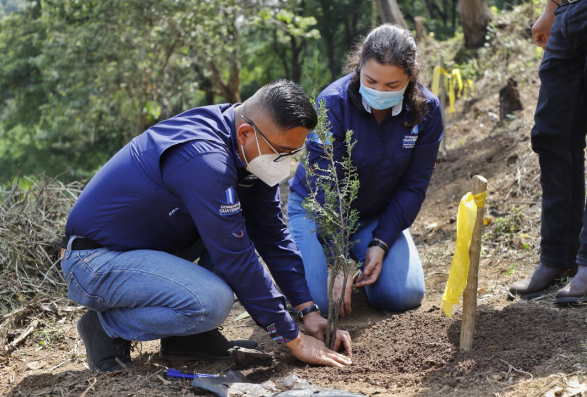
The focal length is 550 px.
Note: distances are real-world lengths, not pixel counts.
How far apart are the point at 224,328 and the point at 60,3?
303 inches

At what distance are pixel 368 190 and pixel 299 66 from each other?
65.1 ft

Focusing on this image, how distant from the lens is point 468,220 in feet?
7.42

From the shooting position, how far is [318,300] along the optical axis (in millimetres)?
3406

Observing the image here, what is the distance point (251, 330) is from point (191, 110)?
1491 millimetres

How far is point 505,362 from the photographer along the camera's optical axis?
2266mm

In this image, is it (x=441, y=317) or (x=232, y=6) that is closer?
(x=441, y=317)

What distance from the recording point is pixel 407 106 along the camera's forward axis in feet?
10.4

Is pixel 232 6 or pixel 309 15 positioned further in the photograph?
pixel 309 15

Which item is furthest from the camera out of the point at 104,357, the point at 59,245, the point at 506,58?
the point at 506,58

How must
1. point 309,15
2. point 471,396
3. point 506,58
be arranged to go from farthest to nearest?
point 309,15 > point 506,58 > point 471,396

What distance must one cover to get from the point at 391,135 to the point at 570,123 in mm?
939

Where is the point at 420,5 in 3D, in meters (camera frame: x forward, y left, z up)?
(26.89, -6.23, 9.48)

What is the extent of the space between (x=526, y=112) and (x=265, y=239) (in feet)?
15.8

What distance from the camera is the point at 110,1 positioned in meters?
8.62

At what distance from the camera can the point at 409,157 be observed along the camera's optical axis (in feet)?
10.8

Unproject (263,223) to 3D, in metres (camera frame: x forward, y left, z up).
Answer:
(2.79, 0.15, -0.13)

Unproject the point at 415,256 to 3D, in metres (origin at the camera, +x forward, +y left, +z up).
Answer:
(3.47, -0.77, -0.37)

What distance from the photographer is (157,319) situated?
2.45 m

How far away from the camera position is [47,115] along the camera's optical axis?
13.9 meters

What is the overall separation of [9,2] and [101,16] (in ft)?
128

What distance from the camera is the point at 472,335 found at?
7.93ft

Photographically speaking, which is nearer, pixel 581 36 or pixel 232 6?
pixel 581 36
